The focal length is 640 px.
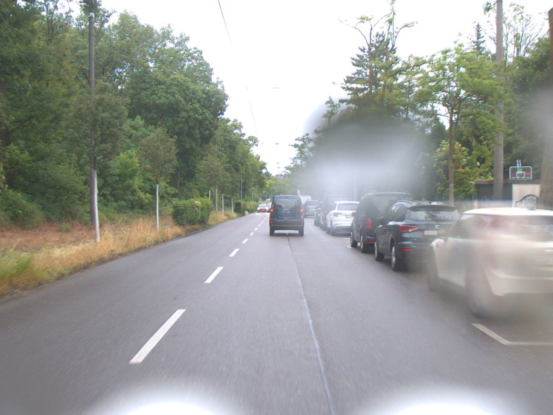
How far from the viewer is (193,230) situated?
117ft

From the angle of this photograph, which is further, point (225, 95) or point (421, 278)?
point (225, 95)

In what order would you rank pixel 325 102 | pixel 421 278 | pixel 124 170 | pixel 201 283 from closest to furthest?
pixel 201 283, pixel 421 278, pixel 124 170, pixel 325 102

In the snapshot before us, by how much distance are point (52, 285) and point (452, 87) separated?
13011 mm

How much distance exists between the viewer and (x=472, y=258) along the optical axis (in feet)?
29.2

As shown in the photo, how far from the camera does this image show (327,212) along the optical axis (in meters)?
35.8

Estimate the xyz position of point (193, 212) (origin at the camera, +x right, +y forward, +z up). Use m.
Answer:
(-4.50, 34.85, -0.27)

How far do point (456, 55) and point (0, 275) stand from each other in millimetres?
13839

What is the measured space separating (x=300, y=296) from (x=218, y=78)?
67963mm

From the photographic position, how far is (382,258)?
1675cm

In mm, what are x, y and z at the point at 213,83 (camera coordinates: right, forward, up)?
(-7075, 71747, 13300)

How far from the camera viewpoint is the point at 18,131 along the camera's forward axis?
33044 mm

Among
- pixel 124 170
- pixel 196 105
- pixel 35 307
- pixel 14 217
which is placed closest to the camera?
pixel 35 307

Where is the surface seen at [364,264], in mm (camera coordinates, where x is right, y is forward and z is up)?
(2194, 15770, -1353)

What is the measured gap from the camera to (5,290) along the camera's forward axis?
36.8ft

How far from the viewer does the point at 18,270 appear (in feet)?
39.3

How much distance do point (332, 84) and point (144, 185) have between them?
54.4ft

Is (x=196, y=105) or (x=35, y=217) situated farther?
(x=196, y=105)

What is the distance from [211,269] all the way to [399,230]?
4353mm

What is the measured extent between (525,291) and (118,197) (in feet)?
131

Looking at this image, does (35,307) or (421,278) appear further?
(421,278)

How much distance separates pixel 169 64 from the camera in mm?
72299

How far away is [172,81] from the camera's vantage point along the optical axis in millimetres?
64039
